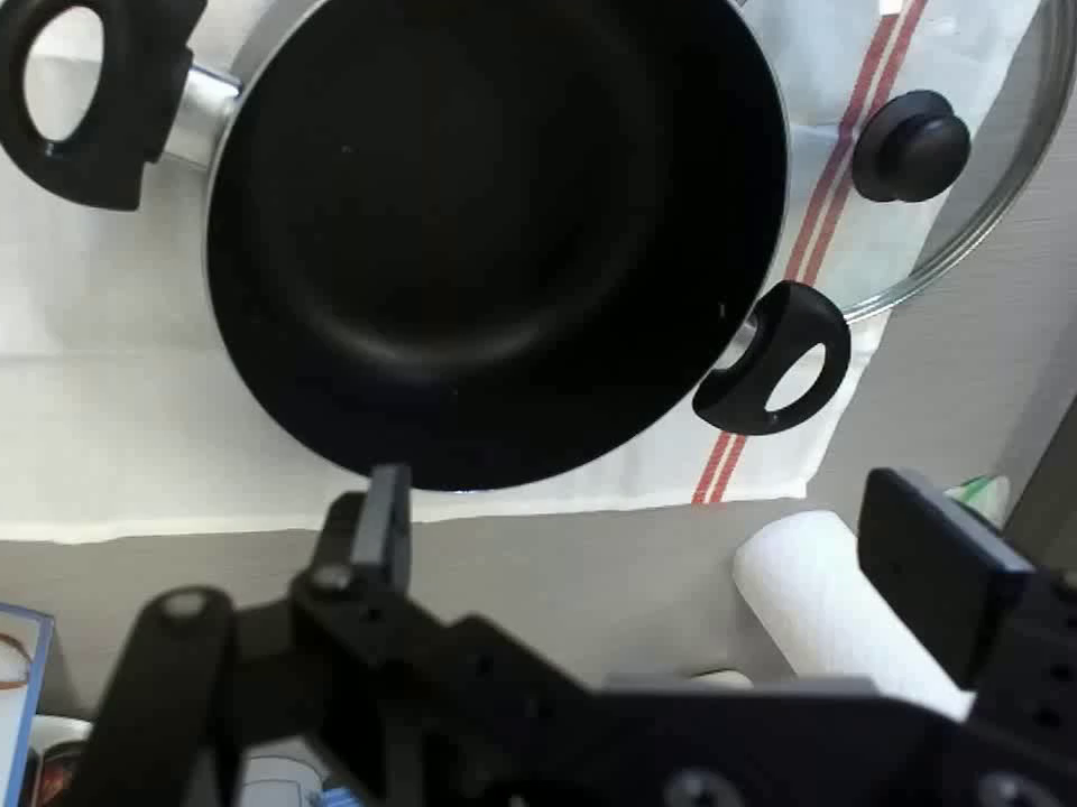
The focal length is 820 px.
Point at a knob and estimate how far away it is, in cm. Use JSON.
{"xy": [914, 151], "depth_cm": 42.3}
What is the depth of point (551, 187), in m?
0.44
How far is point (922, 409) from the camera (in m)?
0.61
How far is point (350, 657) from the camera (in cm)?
10.2
